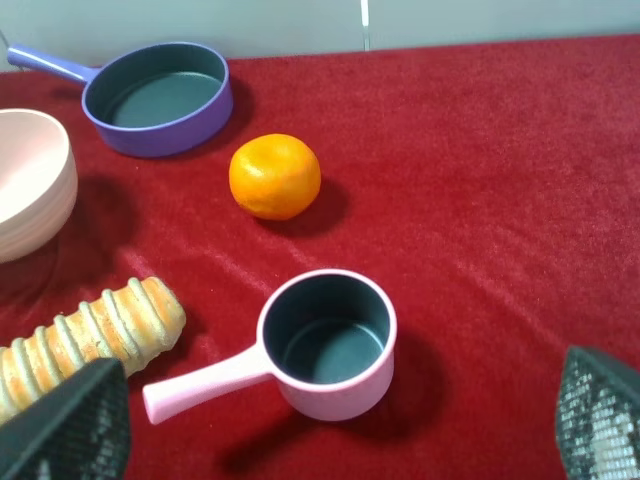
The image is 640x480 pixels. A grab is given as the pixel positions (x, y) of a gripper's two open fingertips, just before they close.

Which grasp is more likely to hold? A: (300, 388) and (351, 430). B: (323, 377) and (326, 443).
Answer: B

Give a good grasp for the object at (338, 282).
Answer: [[240, 340], [306, 345]]

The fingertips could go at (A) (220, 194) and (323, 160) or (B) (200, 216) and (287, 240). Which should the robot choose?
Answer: A

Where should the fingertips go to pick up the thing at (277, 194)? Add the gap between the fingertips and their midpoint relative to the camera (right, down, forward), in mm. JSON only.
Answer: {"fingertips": [[221, 196], [330, 172]], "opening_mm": 90, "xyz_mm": [-37, -46, 496]}

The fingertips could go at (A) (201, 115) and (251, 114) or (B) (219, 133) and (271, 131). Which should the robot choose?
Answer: A

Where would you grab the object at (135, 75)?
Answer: [[81, 139], [117, 113]]

